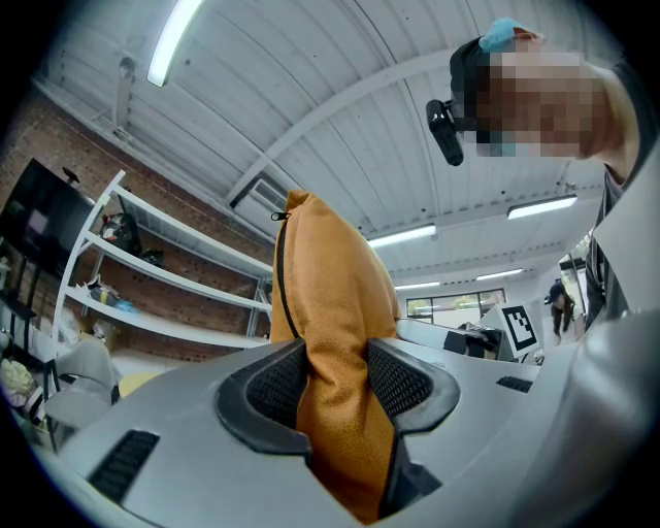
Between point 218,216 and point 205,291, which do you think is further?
point 218,216

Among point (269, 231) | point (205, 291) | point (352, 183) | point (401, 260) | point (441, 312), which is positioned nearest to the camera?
point (205, 291)

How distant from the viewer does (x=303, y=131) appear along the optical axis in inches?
42.11

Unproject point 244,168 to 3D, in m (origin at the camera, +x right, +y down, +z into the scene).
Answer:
(-1.073, -1.153, 1.573)

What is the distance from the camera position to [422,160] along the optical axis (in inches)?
51.73

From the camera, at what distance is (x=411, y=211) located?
2.007 meters

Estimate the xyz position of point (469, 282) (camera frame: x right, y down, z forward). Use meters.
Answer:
(4.451, 0.604, 4.147)

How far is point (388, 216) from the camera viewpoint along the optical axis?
7.098 ft

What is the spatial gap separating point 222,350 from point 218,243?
1317 millimetres

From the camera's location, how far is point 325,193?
1907mm

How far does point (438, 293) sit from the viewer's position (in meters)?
4.628

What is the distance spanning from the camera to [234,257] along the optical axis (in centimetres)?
151.4

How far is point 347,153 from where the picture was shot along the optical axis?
138.5 centimetres

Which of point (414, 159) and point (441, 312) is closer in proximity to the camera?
point (414, 159)

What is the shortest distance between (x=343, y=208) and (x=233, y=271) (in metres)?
1.740

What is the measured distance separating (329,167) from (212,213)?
161.9cm

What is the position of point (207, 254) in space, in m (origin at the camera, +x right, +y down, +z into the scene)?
(-1.476, -0.111, 1.545)

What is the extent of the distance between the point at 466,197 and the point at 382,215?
118.4cm

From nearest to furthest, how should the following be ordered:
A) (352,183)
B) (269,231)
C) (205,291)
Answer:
(205,291) < (352,183) < (269,231)

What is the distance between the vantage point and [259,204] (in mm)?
1740

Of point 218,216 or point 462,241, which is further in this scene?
point 462,241

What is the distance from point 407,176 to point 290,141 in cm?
127.9

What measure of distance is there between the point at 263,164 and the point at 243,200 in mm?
559
